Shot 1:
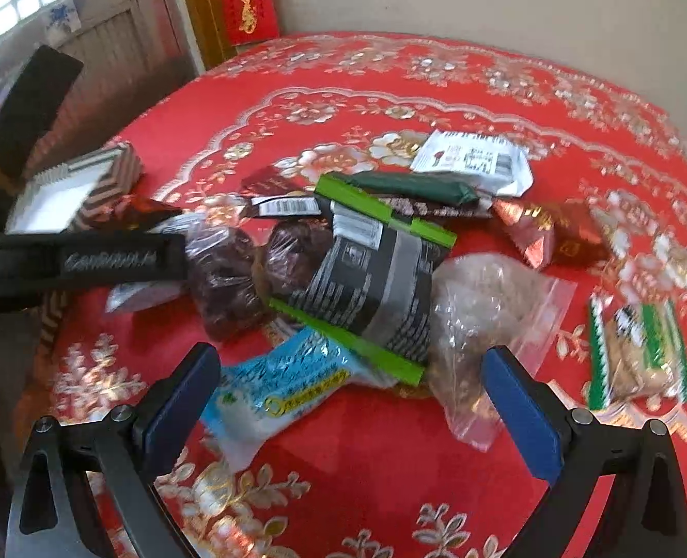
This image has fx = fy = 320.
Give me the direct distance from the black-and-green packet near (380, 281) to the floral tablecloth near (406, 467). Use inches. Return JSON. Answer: {"result_in": 3.1}
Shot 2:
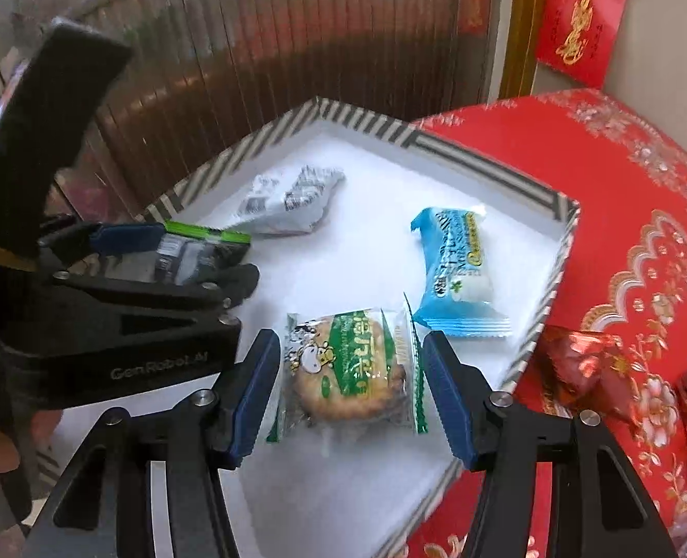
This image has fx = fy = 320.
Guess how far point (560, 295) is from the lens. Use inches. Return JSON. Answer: {"result_in": 6.4}
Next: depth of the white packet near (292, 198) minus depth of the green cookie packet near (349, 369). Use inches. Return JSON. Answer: {"result_in": 2.3}
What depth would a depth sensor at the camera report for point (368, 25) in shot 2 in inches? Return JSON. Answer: {"result_in": 14.2}
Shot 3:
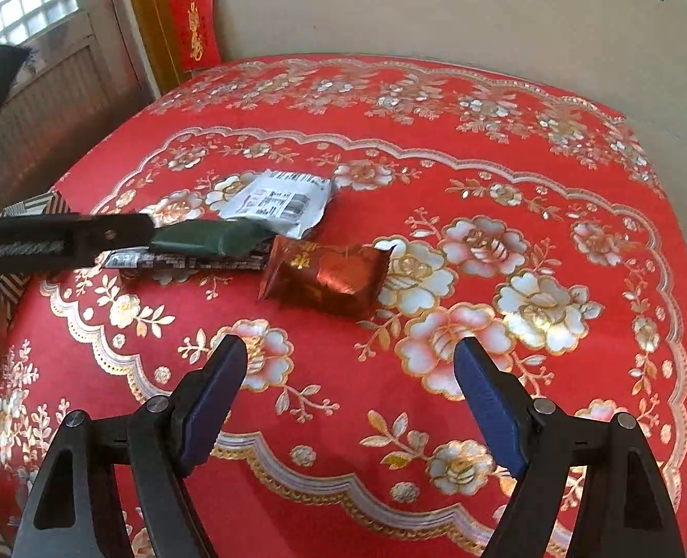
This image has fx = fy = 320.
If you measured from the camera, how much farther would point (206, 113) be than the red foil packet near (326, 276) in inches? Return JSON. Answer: {"result_in": 8.4}
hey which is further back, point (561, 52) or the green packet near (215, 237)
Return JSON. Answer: {"result": "point (561, 52)"}
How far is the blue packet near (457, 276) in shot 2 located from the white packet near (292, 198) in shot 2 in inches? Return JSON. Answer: {"result_in": 4.2}
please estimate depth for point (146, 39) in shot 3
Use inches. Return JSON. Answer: {"result_in": 19.6}
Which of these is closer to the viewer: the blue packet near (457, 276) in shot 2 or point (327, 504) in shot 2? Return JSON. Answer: {"result": "point (327, 504) in shot 2"}
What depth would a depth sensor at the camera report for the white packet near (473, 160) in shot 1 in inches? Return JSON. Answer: {"result_in": 7.5}
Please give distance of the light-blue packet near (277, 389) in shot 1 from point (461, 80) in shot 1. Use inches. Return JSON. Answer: {"result_in": 14.9}
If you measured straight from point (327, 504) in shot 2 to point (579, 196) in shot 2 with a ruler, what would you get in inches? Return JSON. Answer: {"result_in": 11.1}
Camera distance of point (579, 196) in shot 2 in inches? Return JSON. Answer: {"result_in": 8.2}
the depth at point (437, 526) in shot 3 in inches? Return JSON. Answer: {"result_in": 4.2}
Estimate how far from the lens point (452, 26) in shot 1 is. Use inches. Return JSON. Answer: {"result_in": 16.4}
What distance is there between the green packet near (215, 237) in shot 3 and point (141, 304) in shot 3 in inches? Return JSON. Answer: {"result_in": 3.1}
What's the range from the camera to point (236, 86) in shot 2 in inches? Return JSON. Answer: {"result_in": 13.9}
